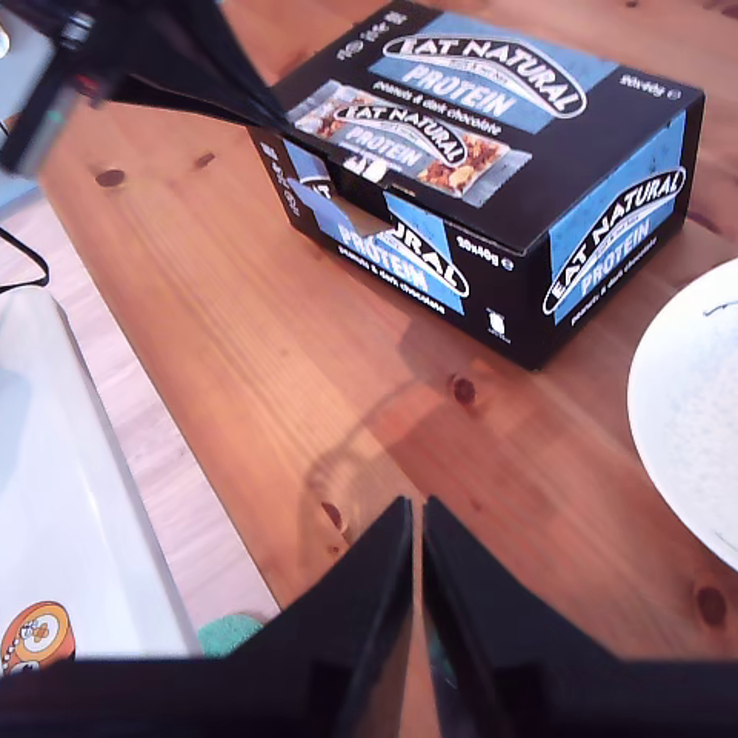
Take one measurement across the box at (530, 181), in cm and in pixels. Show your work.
Real size: about 24.6 cm
Endpoints: (317, 55), (651, 252)
Size in pixels = sqrt((651 - 317)^2 + (252 - 55)^2) = 388 px
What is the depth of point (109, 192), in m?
0.590
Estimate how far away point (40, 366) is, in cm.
46.5
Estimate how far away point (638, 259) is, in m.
0.401
